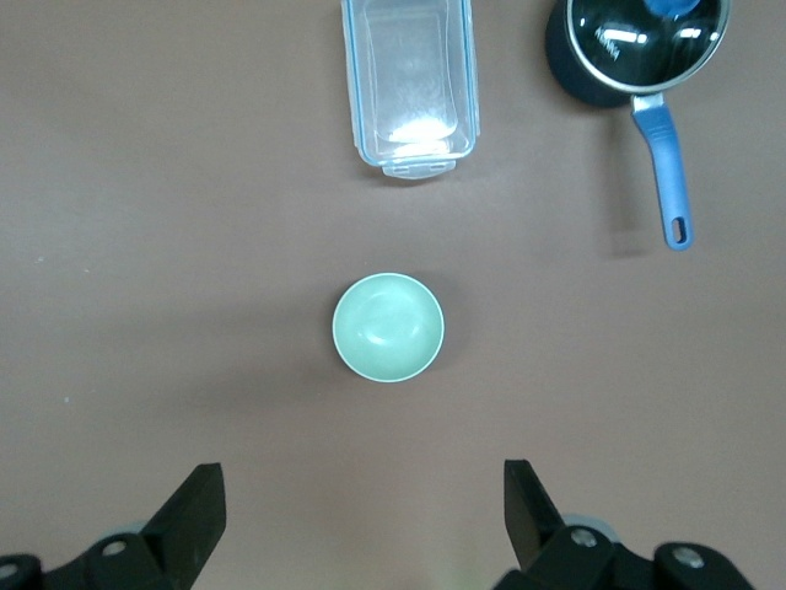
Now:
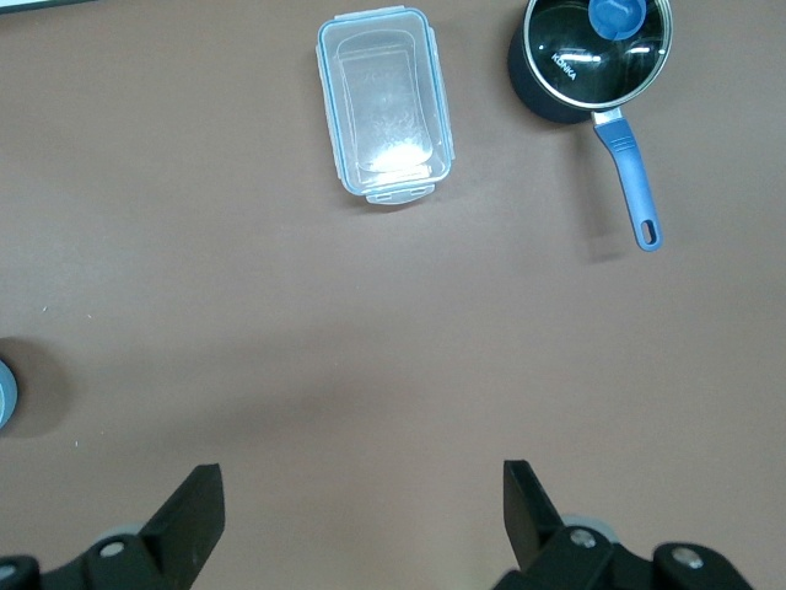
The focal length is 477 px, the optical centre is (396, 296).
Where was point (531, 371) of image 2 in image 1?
[538, 366]
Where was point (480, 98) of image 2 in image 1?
[513, 73]
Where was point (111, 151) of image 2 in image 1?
[118, 99]
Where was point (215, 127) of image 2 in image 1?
[229, 81]
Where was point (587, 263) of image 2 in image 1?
[609, 258]
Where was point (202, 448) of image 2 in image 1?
[194, 415]
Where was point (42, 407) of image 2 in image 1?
[34, 359]
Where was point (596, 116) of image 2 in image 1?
[635, 100]
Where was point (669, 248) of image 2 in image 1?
[699, 249]
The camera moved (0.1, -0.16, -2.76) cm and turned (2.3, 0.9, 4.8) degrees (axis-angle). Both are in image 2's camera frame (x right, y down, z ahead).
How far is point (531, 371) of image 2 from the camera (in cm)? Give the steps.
In image 1: (538, 366)
Lens distortion: small
With the camera's turn undone = (538, 366) rotated by (-2.3, -0.9, -4.8) degrees = (537, 373)
Shift in x = 537 − 531 = 6 px, too small to triangulate
Estimated depth ≈ 64.6 cm
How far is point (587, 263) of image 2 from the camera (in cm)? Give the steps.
In image 1: (609, 258)
Lens distortion: small
With the camera's turn undone = (609, 258) rotated by (-2.3, -0.9, -4.8) degrees = (596, 260)
Shift in x = 596 − 587 = 9 px, too small to triangulate
Estimated depth ≈ 63.6 cm
